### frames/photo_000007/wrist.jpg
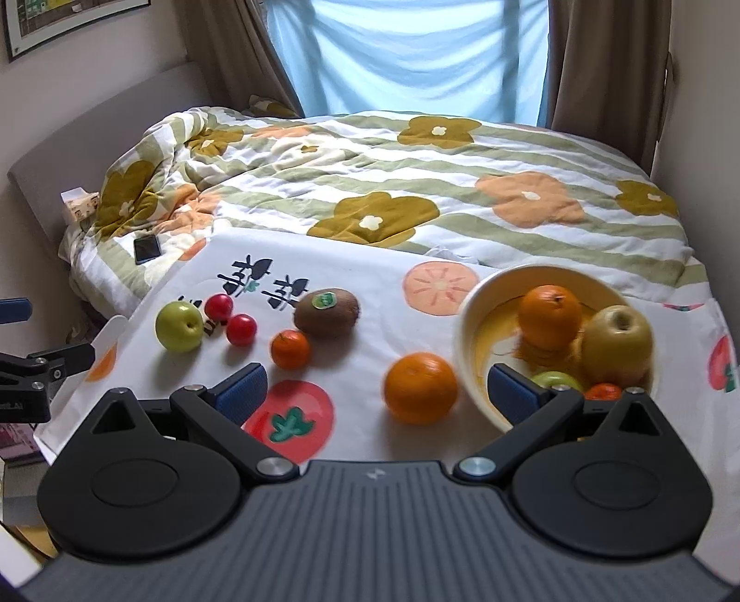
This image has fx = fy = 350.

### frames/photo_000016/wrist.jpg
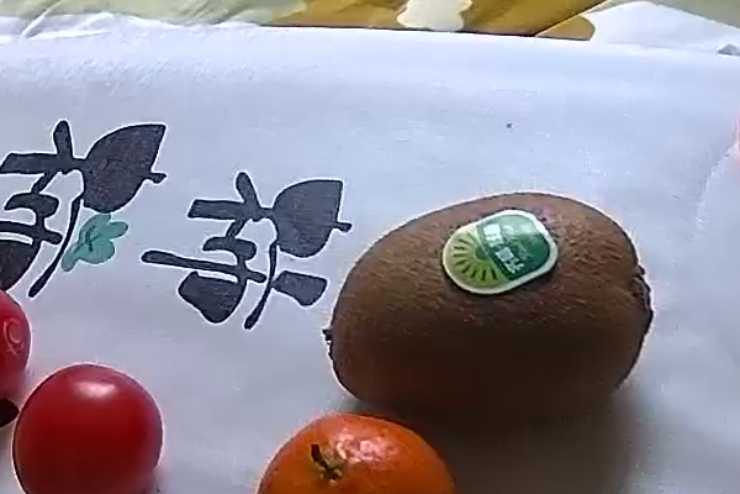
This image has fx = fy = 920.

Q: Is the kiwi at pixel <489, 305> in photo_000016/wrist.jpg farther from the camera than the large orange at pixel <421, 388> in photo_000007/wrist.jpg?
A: no
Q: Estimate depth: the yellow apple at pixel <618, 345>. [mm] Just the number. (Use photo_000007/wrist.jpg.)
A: 221
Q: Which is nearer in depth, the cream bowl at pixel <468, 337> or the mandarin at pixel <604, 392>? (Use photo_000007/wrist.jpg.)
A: mandarin
